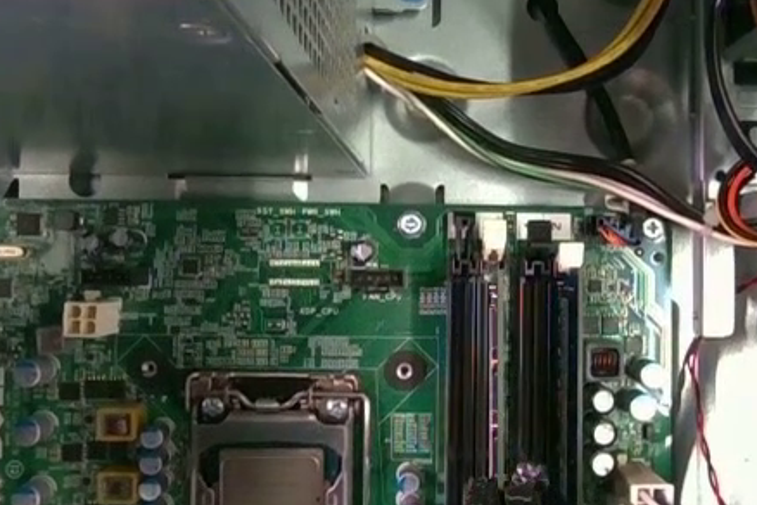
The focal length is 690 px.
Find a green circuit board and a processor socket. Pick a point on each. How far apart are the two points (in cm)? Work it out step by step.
Green circuit board: pixel (341, 332), depth ≈ 20.3 cm
Processor socket: pixel (272, 498), depth ≈ 19.6 cm
Difference in the image plane ≈ 5.0 cm
Depth difference = 20.3 − 19.6 = 0.7 cm
Total distance = √(difference in the image plane² + depth difference²) = √(5.0² + 0.7²) = 5.0 cm
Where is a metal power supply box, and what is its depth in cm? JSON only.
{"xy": [116, 56], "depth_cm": 8.5}
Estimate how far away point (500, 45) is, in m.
0.22
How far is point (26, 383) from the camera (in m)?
0.19
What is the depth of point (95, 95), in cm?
10.7
